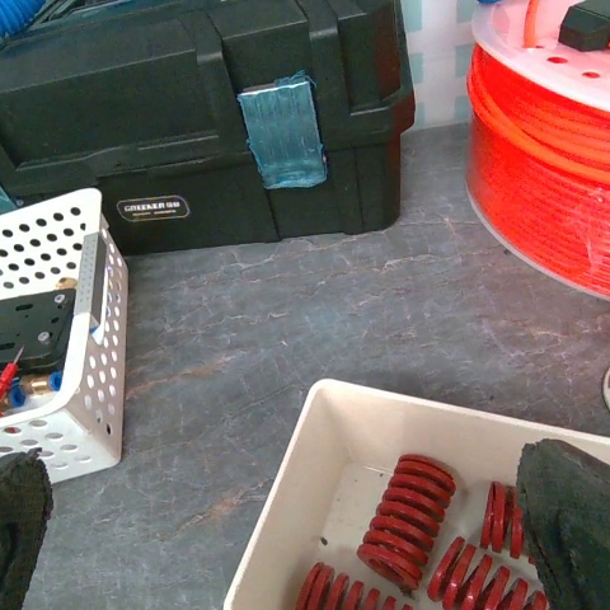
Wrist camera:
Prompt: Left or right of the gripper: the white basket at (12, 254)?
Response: With respect to the fingers, the white basket at (12, 254) is located on the left.

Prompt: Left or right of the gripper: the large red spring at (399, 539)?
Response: With respect to the fingers, the large red spring at (399, 539) is located on the right.

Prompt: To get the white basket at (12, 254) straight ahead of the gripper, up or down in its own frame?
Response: For pointing at the white basket at (12, 254), the required vertical shift in the gripper frame is down.

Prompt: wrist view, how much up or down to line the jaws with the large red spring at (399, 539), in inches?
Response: To line the gripper up with the large red spring at (399, 539) in its own frame, it must move 4.5 inches down.

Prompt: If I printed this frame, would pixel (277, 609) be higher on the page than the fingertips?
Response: No.

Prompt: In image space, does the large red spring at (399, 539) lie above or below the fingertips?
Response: The large red spring at (399, 539) appears below the fingertips in the image.

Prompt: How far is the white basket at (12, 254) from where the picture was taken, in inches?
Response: Measured from the camera, the white basket at (12, 254) is 16.0 inches away.

